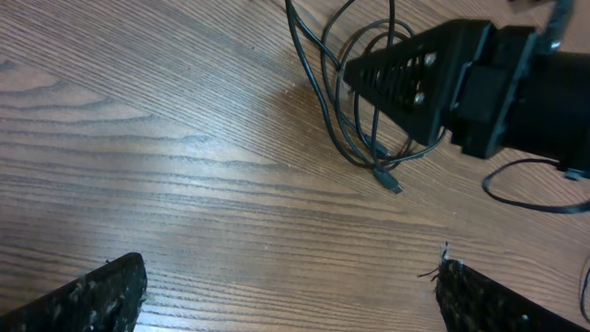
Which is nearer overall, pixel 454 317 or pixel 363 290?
pixel 454 317

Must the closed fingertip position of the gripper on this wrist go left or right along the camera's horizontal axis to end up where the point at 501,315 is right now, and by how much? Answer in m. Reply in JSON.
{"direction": "right", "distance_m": 0.048}

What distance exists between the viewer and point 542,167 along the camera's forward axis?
1.663ft

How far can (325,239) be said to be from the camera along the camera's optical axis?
32.0cm

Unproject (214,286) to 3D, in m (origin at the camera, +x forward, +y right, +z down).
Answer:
(0.269, -0.074, 0.108)

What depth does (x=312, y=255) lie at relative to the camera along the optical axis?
313 millimetres

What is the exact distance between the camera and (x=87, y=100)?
0.23 meters

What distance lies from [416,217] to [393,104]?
23.5cm

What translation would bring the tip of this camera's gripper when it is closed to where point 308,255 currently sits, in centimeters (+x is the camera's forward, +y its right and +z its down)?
(21.6, 1.4, 5.9)

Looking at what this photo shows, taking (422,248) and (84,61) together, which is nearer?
(84,61)

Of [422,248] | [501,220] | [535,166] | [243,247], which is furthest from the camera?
[535,166]

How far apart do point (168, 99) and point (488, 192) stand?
446 mm

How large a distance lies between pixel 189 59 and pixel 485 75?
0.724 ft

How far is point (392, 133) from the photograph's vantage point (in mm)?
358

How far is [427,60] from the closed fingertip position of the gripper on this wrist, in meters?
0.14

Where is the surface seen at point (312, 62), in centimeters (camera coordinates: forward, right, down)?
(30.9, 1.7, -10.8)

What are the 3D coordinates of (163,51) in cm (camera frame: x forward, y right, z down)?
(24.8, -11.0, -9.6)

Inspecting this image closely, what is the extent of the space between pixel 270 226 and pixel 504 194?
1.270 feet

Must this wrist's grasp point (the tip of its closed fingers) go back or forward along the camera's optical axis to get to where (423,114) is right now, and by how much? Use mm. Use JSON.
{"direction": "forward", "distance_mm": 72}

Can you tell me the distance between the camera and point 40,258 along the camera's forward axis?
215 mm

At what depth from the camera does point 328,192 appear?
1.051 feet

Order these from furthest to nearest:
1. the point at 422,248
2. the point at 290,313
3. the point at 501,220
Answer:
the point at 501,220, the point at 422,248, the point at 290,313

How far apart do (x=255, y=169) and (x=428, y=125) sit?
165 mm

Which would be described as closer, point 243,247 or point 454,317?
point 454,317

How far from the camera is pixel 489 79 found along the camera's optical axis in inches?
5.75

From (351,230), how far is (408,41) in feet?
0.71

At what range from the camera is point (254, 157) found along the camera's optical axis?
0.28 meters
